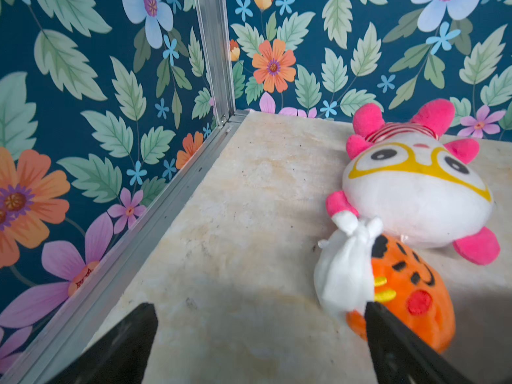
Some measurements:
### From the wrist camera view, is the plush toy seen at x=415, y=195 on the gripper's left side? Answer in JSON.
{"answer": false}

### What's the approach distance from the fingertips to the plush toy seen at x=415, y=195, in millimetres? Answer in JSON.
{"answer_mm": 95}

